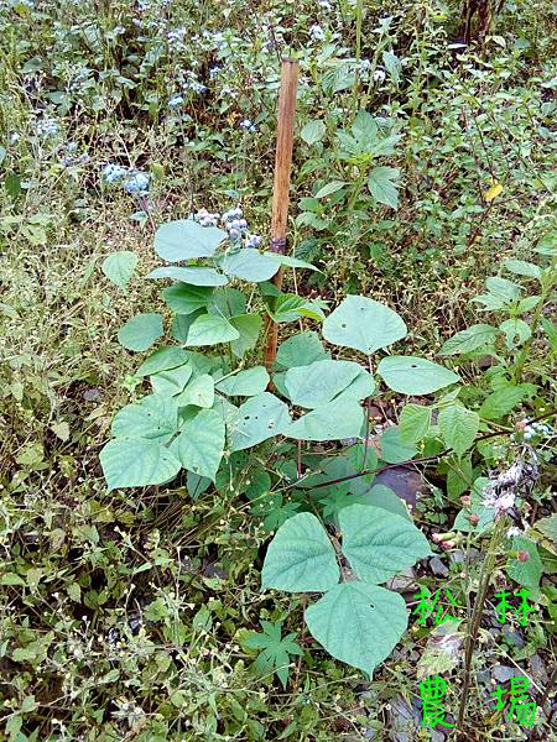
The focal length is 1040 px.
| range to the leaf with holes located at x=358, y=622 | 1.07 meters. |
| the wooden stake in ground located at x=282, y=186 distance from lens | 1.41 meters. |
| the plant stem located at x=477, y=614 camera depth | 1.09 meters. |
| the plant stem located at x=477, y=614 distance from the white flower cluster located at x=511, y=484 | 0.18 meters. |
| the white flower cluster located at x=511, y=484 camera range | 0.99 meters. |
| range to point x=183, y=397 | 1.28 meters. |
